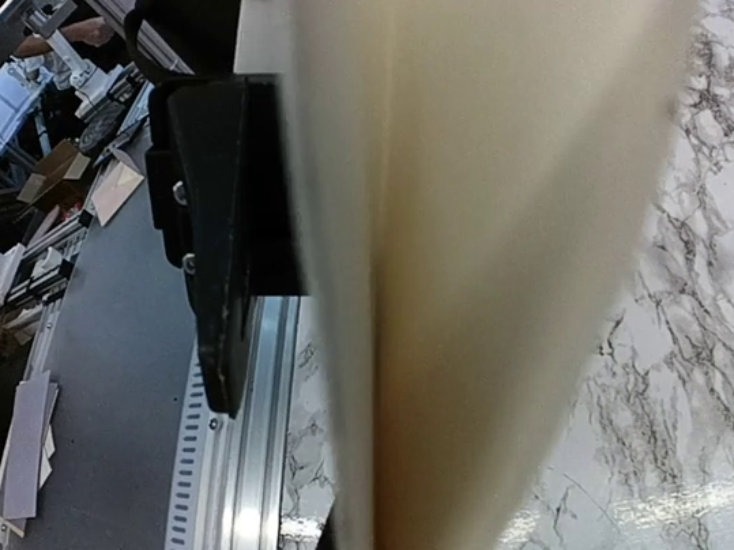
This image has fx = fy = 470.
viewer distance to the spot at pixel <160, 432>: 16.3 in
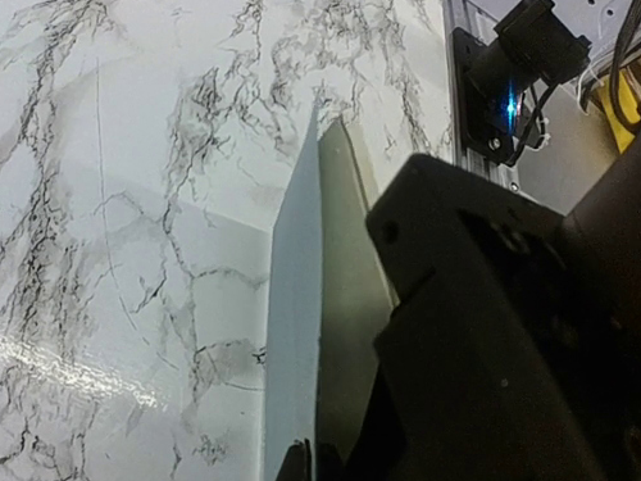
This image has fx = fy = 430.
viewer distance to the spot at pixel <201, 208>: 9.8 in
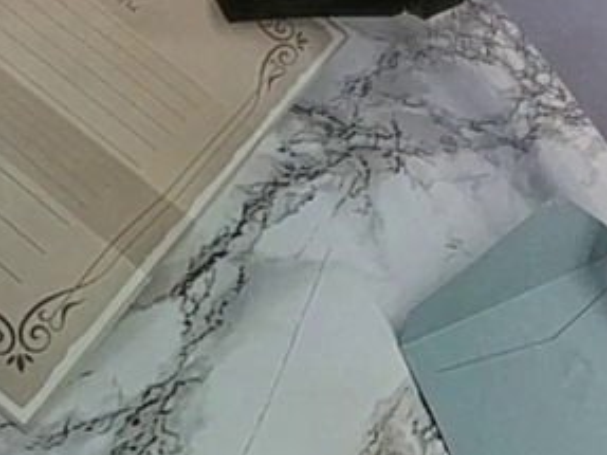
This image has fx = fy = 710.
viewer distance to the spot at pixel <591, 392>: 14.7 in
